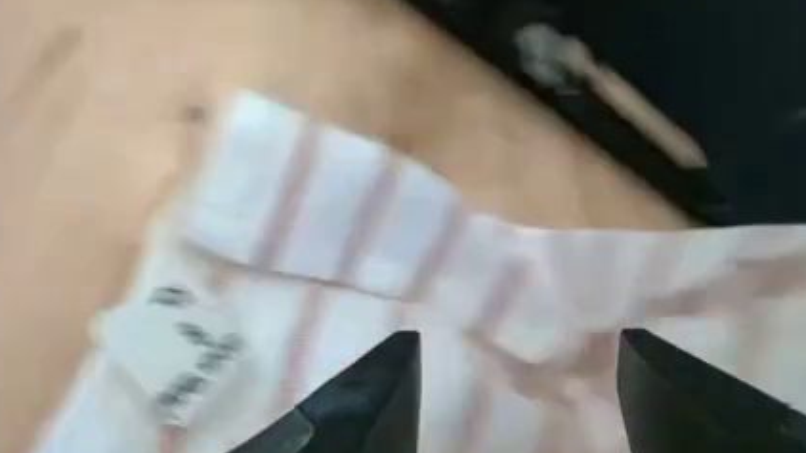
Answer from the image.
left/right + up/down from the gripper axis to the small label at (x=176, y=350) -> 10.0 cm to the left / 3.7 cm down
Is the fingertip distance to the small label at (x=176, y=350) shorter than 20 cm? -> yes
